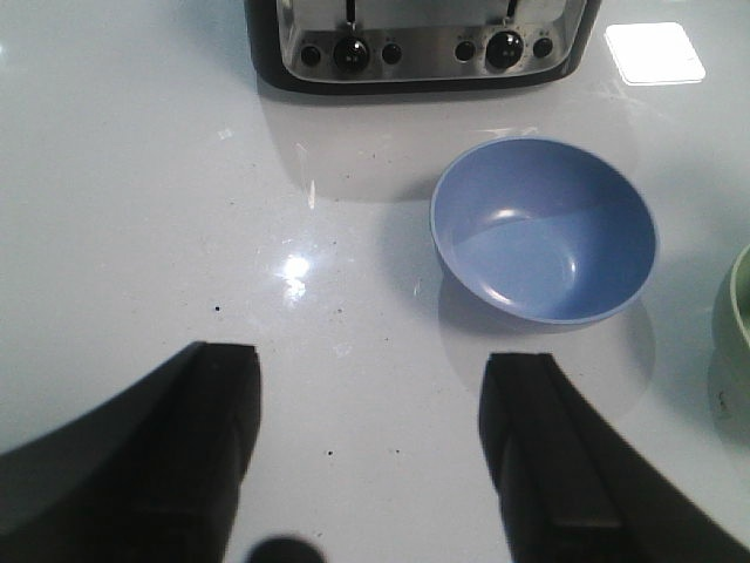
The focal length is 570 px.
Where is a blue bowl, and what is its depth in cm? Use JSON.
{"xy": [543, 229], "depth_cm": 39.9}
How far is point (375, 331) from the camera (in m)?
0.365
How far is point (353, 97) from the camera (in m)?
0.473
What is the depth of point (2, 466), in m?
0.072
